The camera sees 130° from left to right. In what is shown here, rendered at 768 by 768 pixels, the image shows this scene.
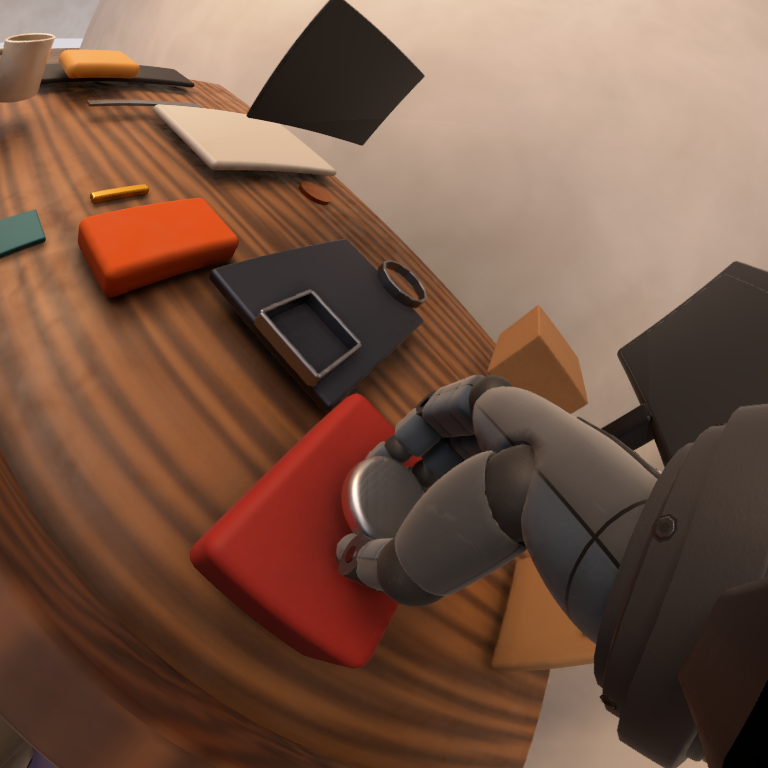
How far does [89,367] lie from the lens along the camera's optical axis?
0.530 ft

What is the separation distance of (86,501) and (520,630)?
0.341 m

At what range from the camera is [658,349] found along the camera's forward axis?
399 millimetres

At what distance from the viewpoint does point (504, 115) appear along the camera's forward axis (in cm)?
60.2

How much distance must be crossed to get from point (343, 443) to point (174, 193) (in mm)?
350

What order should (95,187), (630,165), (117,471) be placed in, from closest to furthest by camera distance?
(117,471)
(95,187)
(630,165)

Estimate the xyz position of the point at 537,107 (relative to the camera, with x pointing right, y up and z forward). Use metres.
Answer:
(0.369, 0.664, 0.558)

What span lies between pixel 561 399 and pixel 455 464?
1.065 ft

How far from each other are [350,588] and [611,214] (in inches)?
35.09

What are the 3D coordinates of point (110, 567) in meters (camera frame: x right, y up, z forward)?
(-0.145, -0.098, 0.118)

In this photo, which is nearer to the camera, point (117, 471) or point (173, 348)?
point (117, 471)

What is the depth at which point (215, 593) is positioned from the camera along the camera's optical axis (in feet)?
0.493

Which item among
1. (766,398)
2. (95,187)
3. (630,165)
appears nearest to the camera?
(766,398)

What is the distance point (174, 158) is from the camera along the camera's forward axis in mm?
318

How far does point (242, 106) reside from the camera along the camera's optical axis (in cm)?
56.6

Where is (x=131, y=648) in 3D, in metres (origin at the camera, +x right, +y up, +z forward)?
(-0.100, -0.105, 0.077)

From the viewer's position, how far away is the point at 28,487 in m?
0.103

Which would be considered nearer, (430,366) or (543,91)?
(430,366)

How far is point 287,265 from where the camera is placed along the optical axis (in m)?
0.298

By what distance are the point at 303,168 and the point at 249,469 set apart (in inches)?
19.42

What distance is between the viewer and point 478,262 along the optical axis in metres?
0.816

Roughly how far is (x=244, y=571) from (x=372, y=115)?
24.15 inches

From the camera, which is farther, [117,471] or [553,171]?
[553,171]
